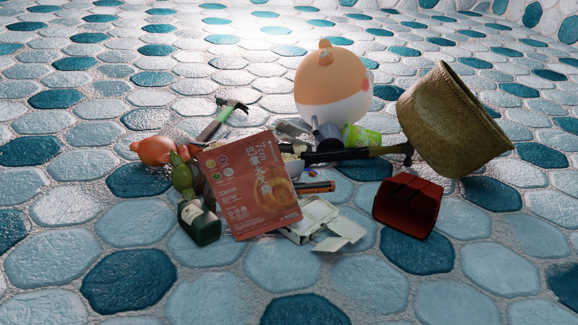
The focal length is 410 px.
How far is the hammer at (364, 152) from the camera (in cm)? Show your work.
Edges: (300, 154), (413, 154)
Actual size parallel to the image plane ≈ 32.0 cm
Size in pixels = 413 - 300 = 113 px
Distance from the camera = focal length * actual size / size in pixels = 410 * 32.0 / 113 = 116.1 cm
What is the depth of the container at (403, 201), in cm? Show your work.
Edges: (377, 191), (438, 214)
Actual size parallel to the image plane ≈ 15.1 cm
Size in pixels = sqrt((438 - 377)^2 + (214 - 191)^2) = 65 px
Distance from the camera = focal length * actual size / size in pixels = 410 * 15.1 / 65 = 95.2 cm
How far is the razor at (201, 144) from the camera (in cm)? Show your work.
Edges: (189, 142), (216, 141)
Actual size parallel to the image plane ≈ 7.7 cm
Size in pixels = sqrt((216 - 189)^2 + (142 - 141)^2) = 27 px
Distance from the camera = focal length * actual size / size in pixels = 410 * 7.7 / 27 = 116.9 cm
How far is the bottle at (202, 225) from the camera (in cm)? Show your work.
Edges: (179, 199), (215, 240)
Actual size parallel to the image plane ≈ 12.2 cm
Size in pixels = sqrt((215 - 179)^2 + (240 - 199)^2) = 55 px
Distance from the camera = focal length * actual size / size in pixels = 410 * 12.2 / 55 = 90.9 cm
